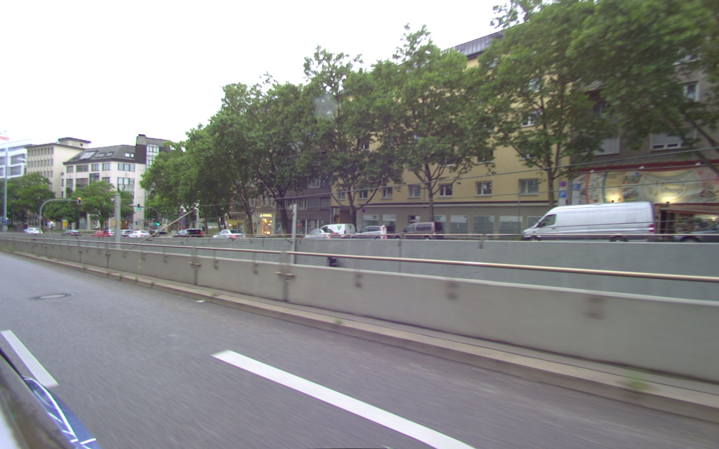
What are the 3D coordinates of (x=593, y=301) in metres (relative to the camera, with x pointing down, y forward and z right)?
(2.27, 11.07, 7.10)

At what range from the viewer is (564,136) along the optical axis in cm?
2210

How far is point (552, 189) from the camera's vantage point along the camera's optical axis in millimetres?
30570

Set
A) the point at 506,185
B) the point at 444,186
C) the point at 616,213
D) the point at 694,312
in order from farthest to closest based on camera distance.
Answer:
the point at 444,186 > the point at 506,185 > the point at 616,213 > the point at 694,312

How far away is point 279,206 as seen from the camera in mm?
46861

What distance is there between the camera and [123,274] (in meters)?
11.6

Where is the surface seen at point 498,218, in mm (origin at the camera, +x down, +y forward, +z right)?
(-437, 33732, 13022)

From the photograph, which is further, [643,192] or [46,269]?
[643,192]

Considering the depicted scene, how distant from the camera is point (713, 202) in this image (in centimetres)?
2397

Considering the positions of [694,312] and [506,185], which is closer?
[694,312]

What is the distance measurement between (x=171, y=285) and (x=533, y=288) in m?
10.8

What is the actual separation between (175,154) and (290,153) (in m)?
30.7

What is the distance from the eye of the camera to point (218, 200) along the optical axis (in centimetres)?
5715

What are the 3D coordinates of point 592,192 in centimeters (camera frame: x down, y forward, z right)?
(-232, 2858, 1826)

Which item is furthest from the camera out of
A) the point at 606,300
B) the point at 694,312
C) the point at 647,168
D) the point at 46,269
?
the point at 647,168

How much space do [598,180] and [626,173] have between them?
5.65 feet

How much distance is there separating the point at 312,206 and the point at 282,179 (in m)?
12.9

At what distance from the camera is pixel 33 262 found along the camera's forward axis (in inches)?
742

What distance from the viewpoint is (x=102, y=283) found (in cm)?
1096

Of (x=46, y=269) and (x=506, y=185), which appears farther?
(x=506, y=185)

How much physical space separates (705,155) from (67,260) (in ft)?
105

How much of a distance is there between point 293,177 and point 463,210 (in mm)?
17221

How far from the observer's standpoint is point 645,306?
1023 cm
